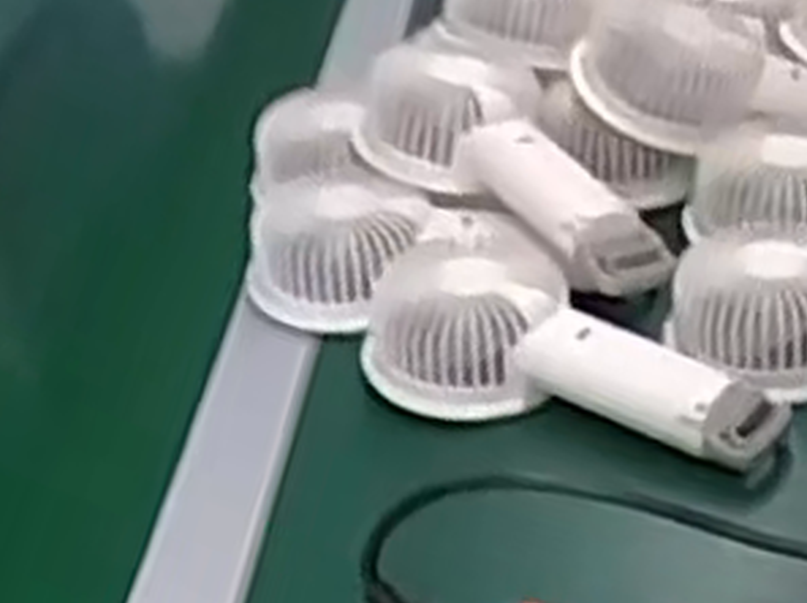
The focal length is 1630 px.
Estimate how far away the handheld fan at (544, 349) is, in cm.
65.3
